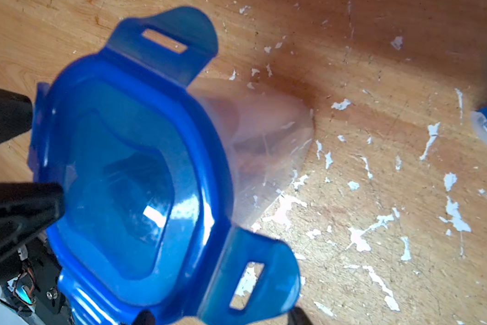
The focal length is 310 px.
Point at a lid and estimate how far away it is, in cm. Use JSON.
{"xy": [149, 245], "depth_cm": 10.4}
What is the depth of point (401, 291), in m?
0.199
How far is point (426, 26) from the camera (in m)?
0.173
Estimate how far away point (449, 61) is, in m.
0.170
